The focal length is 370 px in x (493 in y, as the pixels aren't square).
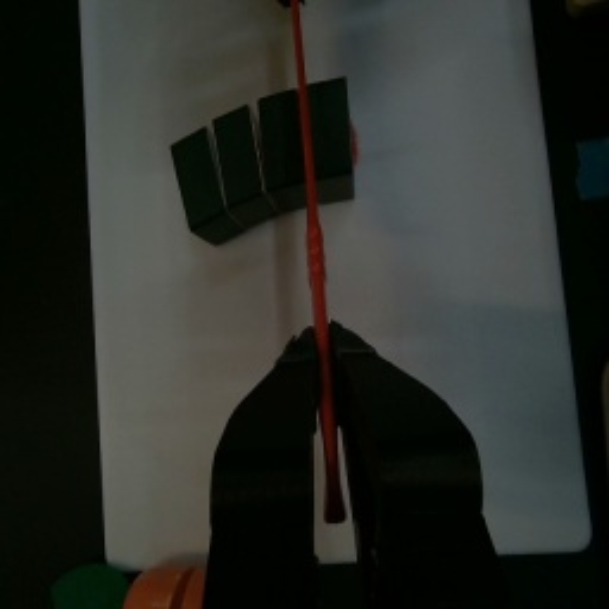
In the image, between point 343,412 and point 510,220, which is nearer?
point 343,412

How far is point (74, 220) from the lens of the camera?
9.15 inches

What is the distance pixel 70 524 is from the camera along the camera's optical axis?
0.746ft

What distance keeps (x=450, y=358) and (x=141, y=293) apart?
181 mm

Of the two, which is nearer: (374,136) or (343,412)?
(343,412)

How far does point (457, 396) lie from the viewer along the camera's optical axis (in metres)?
0.196

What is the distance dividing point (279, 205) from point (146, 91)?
0.109 metres

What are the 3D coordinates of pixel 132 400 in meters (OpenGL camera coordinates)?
(-0.106, -0.043, -0.223)

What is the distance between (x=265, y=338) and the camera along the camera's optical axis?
8.34 inches

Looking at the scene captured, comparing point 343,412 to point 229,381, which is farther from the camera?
point 229,381

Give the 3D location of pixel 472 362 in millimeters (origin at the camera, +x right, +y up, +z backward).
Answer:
(87, -23, -195)

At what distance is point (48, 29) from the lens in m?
0.239

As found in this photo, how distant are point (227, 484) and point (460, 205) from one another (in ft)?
0.568

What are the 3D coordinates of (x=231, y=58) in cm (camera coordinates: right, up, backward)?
(-4.5, 11.0, -22.0)

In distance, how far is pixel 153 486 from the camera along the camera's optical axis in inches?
8.65

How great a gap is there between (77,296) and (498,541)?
0.867 ft

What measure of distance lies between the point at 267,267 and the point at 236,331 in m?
0.033

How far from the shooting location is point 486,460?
0.634 ft

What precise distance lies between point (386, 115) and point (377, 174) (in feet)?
0.084

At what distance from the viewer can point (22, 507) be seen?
233 millimetres

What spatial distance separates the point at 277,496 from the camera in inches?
2.80
